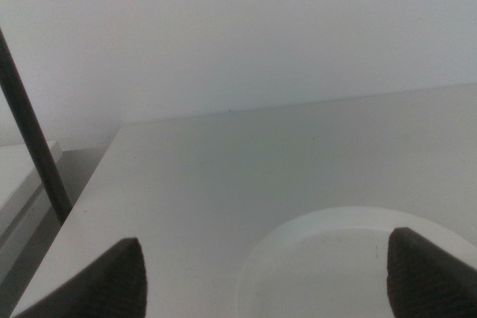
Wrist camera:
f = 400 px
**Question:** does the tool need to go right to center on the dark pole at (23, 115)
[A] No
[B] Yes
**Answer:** A

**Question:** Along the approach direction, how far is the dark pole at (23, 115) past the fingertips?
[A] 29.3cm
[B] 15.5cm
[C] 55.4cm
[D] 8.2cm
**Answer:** A

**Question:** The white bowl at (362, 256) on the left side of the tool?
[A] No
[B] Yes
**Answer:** A

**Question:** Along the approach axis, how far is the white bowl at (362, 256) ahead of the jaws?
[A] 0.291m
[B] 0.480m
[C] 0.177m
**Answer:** C

